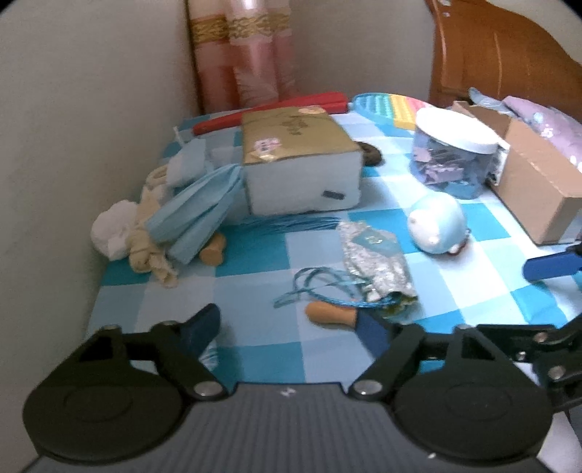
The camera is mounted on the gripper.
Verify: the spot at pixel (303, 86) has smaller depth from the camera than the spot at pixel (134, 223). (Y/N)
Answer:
N
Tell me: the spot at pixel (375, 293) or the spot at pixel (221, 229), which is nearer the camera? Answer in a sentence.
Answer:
The spot at pixel (375, 293) is in front.
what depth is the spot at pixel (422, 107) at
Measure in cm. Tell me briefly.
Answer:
46.4 cm from the camera.
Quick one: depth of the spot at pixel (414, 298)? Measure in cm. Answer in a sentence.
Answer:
It's about 14.7 cm away.
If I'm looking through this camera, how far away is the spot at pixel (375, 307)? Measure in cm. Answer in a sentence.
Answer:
I'd estimate 15.1 cm.
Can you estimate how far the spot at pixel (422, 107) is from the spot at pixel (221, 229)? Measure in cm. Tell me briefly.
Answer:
Best guess: 49.3 cm.
